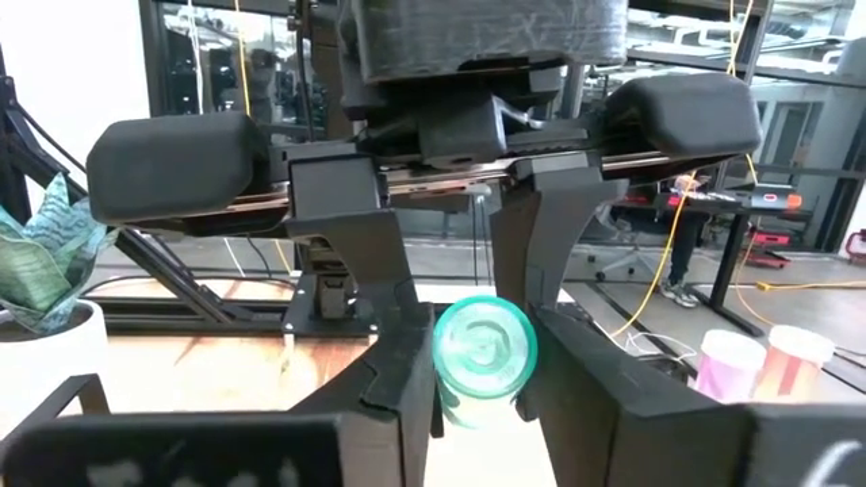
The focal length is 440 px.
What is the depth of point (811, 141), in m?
3.936
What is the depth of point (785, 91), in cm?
376.7
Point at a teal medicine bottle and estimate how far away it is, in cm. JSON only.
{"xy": [485, 344], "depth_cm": 9.3}
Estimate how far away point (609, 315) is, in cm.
262.0
